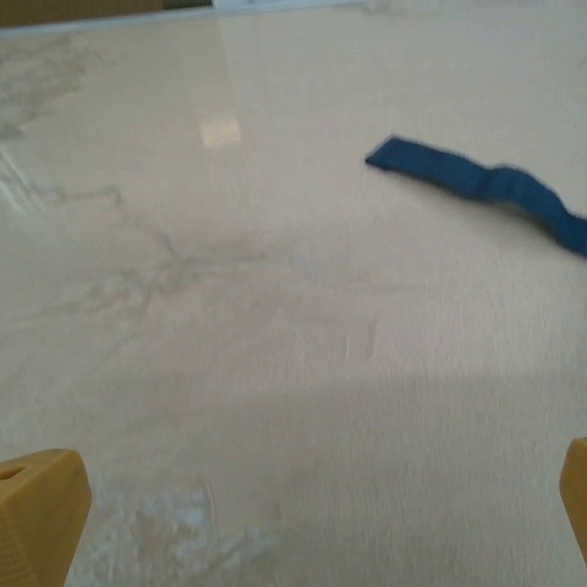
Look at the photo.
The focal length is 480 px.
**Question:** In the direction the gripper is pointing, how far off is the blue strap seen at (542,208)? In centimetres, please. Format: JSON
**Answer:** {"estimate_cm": 12.8}

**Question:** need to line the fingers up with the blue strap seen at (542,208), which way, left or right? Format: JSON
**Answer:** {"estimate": "right"}

